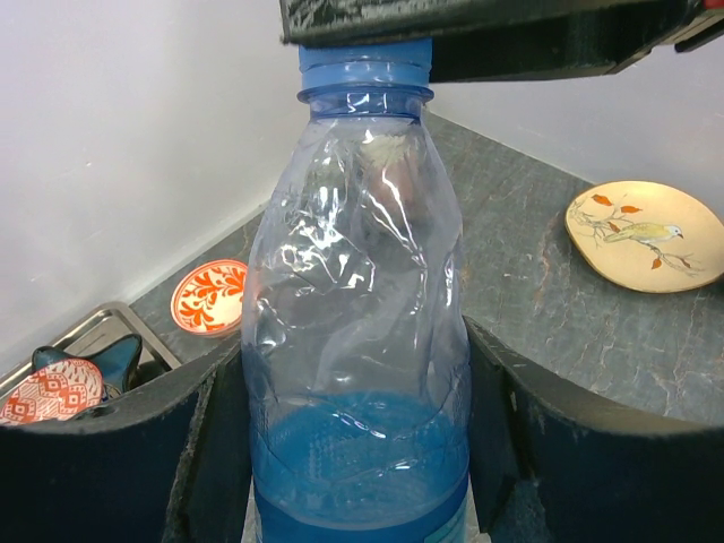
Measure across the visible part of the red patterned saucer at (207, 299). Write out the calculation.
True span: about 10.2 cm
Opposite edges: (203, 334), (211, 262)
Apparent span = sqrt((211 - 203)^2 + (334 - 262)^2) = 72 px
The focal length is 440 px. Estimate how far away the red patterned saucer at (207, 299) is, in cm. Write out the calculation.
Distance from the camera = focal length * true span / apparent span = 440 * 10.2 / 72 = 62.3 cm
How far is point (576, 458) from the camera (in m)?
0.065
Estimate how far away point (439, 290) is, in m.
0.099
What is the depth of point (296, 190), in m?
0.100
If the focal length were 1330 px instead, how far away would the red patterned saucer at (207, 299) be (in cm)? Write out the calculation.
Distance from the camera = focal length * true span / apparent span = 1330 * 10.2 / 72 = 188.4 cm
